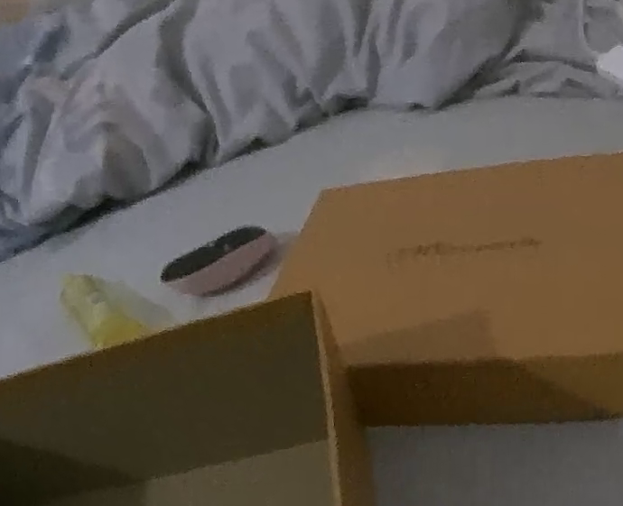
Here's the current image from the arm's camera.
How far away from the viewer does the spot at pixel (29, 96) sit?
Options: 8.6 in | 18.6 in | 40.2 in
40.2 in
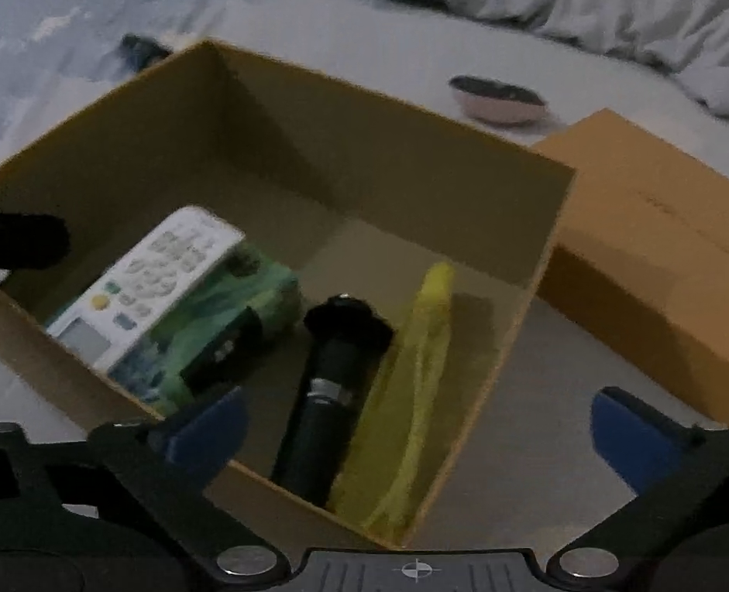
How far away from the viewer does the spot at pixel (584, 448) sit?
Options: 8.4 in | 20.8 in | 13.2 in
13.2 in
